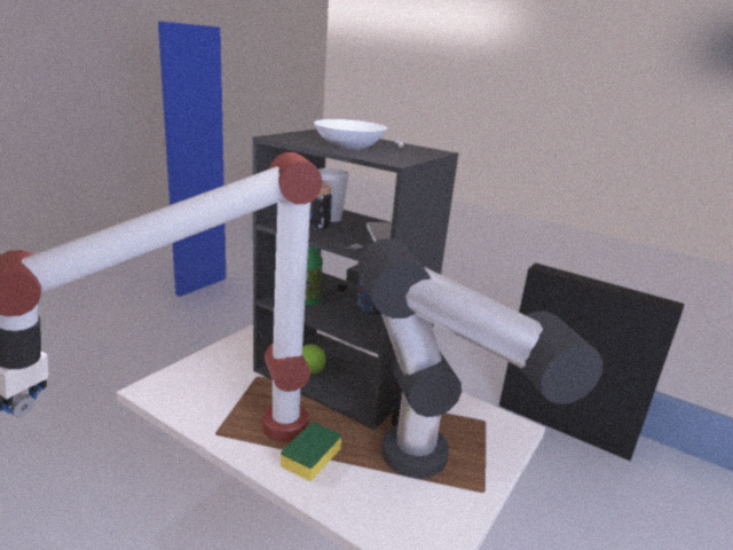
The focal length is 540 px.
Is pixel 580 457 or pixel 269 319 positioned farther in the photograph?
pixel 580 457

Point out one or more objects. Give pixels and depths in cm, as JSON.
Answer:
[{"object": "gear", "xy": [22, 405], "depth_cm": 93.7}, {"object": "sponge", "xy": [310, 450], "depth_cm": 107.5}, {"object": "bowl", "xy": [349, 136], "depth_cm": 106.6}]

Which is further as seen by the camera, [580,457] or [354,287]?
[580,457]

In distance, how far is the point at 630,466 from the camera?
7.099ft

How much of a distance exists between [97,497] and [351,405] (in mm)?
1114

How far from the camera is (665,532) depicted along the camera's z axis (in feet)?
6.142

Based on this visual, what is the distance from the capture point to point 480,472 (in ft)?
3.646

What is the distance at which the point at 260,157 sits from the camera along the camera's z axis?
117.2 cm

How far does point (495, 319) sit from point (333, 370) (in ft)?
2.048

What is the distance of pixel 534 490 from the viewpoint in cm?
200.1

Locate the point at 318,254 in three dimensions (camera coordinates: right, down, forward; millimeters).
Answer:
(-112, -47, 1271)

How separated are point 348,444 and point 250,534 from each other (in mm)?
808

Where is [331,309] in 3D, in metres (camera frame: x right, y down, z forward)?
(-0.083, 0.083, 1.285)

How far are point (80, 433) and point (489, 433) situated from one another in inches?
64.86

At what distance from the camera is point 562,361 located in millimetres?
813

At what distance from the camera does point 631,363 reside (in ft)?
6.805

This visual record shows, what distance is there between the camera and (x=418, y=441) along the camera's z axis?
3.534ft

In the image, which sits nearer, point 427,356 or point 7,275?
point 7,275
